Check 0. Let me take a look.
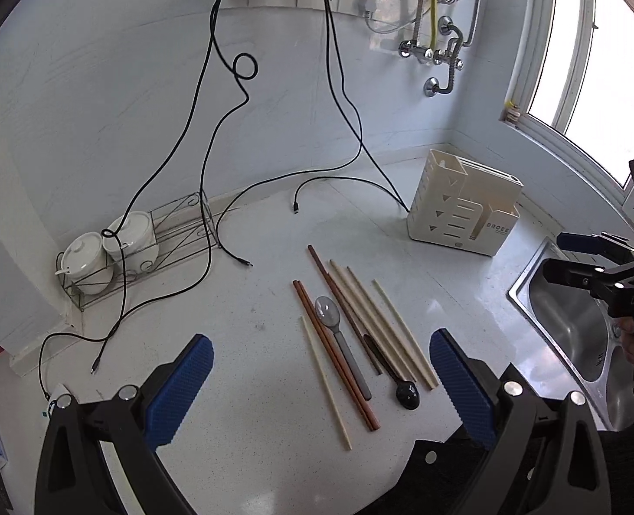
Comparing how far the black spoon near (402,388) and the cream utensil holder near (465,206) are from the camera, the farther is the cream utensil holder.
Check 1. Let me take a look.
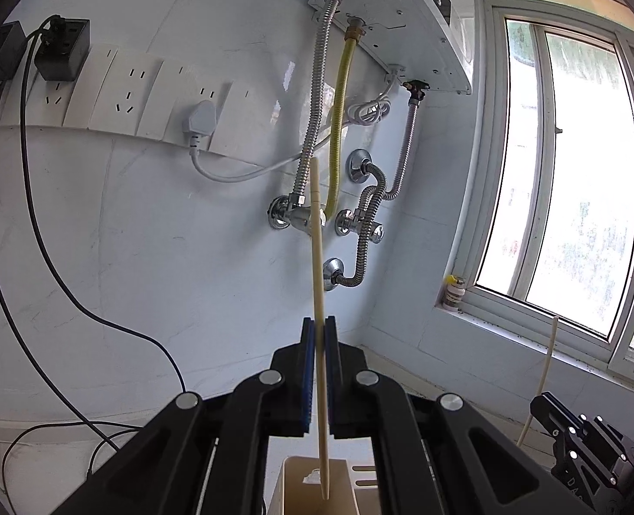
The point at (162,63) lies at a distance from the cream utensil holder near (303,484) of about 435 mm.
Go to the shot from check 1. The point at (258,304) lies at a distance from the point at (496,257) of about 564 mm.
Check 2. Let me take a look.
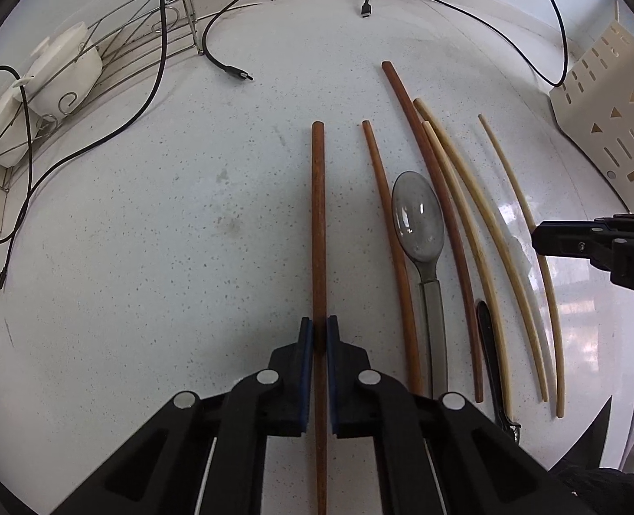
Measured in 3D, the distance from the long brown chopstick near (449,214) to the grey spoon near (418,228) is 29 mm.
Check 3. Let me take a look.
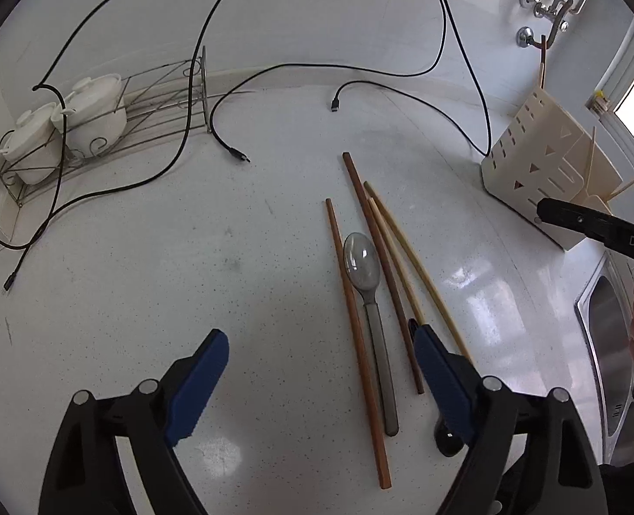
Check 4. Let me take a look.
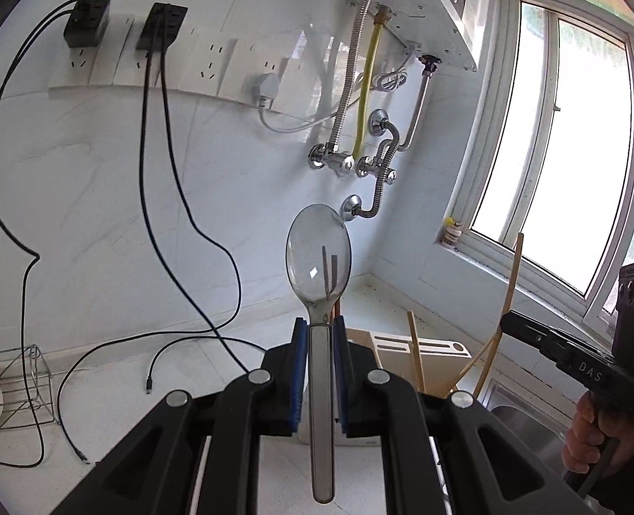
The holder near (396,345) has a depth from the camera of 305 mm.
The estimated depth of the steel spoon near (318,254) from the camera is 130 mm.
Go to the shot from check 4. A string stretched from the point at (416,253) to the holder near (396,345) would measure 476 mm.
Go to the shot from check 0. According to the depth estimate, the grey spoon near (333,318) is 369 mm from the camera.
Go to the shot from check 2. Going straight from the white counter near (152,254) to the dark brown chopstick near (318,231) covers 98 mm.
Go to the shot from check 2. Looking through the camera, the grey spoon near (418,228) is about 129 mm away.
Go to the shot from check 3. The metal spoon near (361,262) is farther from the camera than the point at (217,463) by 78 mm.
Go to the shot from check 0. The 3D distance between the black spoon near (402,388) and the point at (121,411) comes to 328 mm.
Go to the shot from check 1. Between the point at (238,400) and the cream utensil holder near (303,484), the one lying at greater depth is the cream utensil holder near (303,484).
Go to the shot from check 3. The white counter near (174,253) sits 198 mm from the camera.
